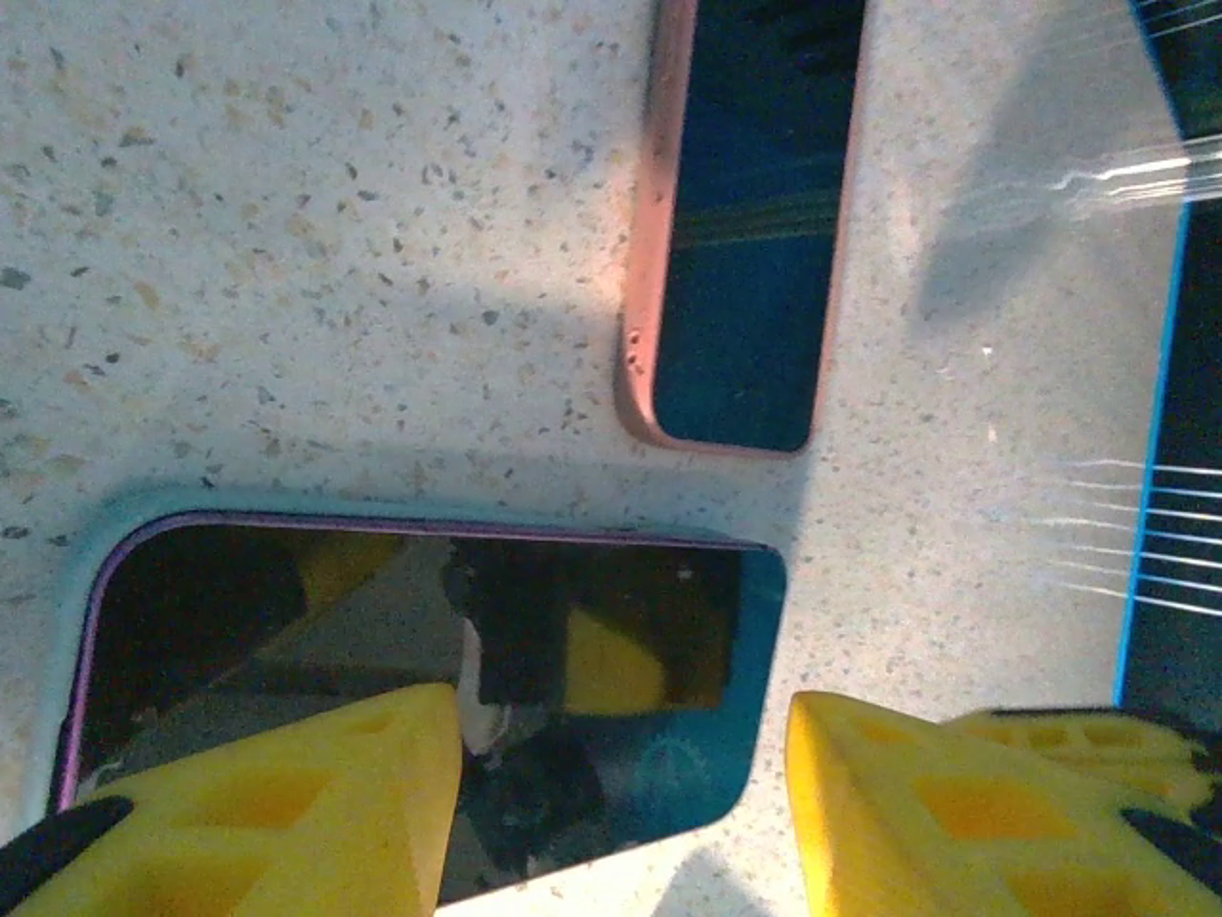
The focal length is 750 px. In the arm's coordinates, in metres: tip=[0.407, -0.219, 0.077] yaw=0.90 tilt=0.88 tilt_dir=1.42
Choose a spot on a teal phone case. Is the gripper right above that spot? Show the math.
Teal phone case: at (83, 595)
Spot straight below the gripper: (413, 639)
Gap right in the picture ≈ -0.045 m
Gap up in the picture ≈ 0.014 m
Picture right, in the arm's axes = (cos(yaw), sin(yaw)) = (cos(0.90), sin(0.90)) = (0.622, 0.783)
Picture up, in the arm's axes = (-sin(yaw), cos(yaw)) = (-0.783, 0.622)
Move = gap right × picture right + gap up × picture up = -0.045 × (0.622, 0.783) + 0.014 × (-0.783, 0.622) = (-0.039, -0.027) m
Target = tip + move = (0.407, -0.219) + (-0.039, -0.027) = (0.368, -0.246) m
Length of the move = √((-0.039)² + (-0.027)²) = 0.047 m
Lined up (within 0.02 m)? 0.047 ≥ 0.02, so no
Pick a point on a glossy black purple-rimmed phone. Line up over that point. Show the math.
Glossy black purple-rimmed phone: at (403, 669)
Spot straight below the gripper: (413, 639)
Gap right in the picture ≈ -0.002 m
Gap up in the picture ≈ -0.005 m
Picture right, in the arm's axes = (cos(yaw), sin(yaw)) = (cos(0.90), sin(0.90)) = (0.622, 0.783)
Picture up, in the arm's axes = (-sin(yaw), cos(yaw)) = (-0.783, 0.622)
Move = gap right × picture right + gap up × picture up = -0.002 × (0.622, 0.783) + (-0.005) × (-0.783, 0.622) = (0.003, -0.005) m
Target = tip + move = (0.407, -0.219) + (0.003, -0.005) = (0.410, -0.224) m
Length of the move = √(0.003² + (-0.005)²) = 0.006 m
Already lined up (within 0.02 m)? 0.006 < 0.02, so yes
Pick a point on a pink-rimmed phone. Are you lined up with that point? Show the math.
Pink-rimmed phone: at (745, 213)
Spot straight below the gripper: (413, 639)
Gap right in the picture ≈ 0.090 m
Gap up in the picture ≈ 0.087 m
Picture right, in the arm's axes = (cos(yaw), sin(yaw)) = (cos(0.90), sin(0.90)) = (0.622, 0.783)
Picture up, in the arm's axes = (-sin(yaw), cos(yaw)) = (-0.783, 0.622)
Move = gap right × picture right + gap up × picture up = 0.090 × (0.622, 0.783) + 0.087 × (-0.783, 0.622) = (-0.012, 0.125) m
Target = tip + move = (0.407, -0.219) + (-0.012, 0.125) = (0.395, -0.094) m
Length of the move = √((-0.012)² + 0.125²) = 0.126 m
Lined up (within 0.02 m)? 0.126 ≥ 0.02, so no
